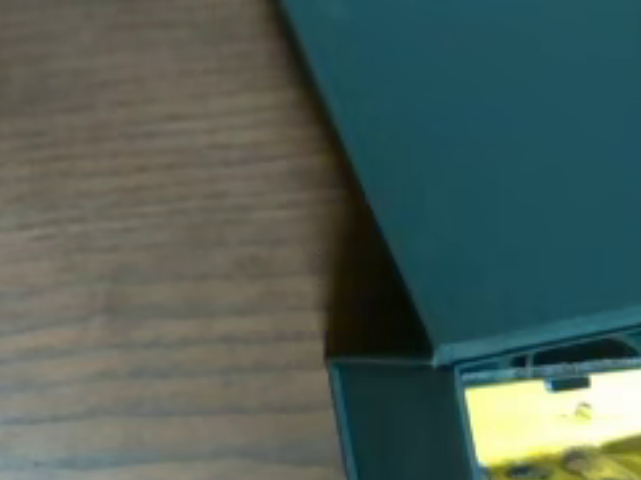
In this picture, how far from the camera is the spot at 69,171? 0.277 m
distance from camera to the spot at 206,308? 0.288 m
what is distance between the spot at 206,308 and the spot at 355,56 0.093 m
What's the distance between the spot at 497,250 and the spot at 1,200? 0.153 m
How far away from the viewer does the spot at 397,119 sit? 0.262 m
Estimate the camera's range to the spot at 497,250. 0.243 m
distance from the spot at 516,426 to the spot at 69,171? 0.159 m
what depth is the spot at 516,426 at 0.262 m
